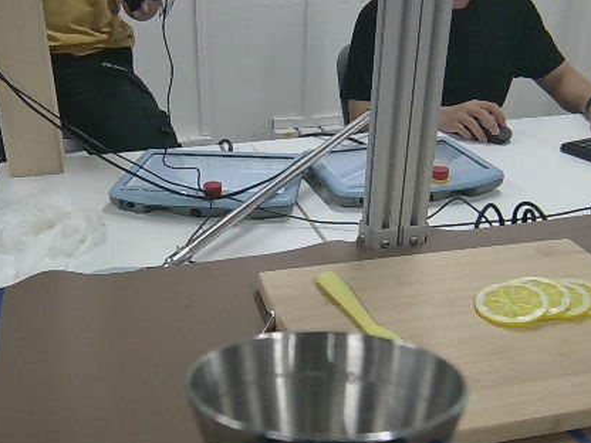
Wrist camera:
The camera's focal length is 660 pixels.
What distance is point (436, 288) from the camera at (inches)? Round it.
Looks like 23 in.

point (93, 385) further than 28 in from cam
No.

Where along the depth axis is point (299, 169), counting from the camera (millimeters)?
It's about 1062 mm away.

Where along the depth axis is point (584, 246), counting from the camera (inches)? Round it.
28 in from the camera.

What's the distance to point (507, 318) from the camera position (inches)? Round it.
About 21 in.

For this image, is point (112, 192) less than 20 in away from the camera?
No.

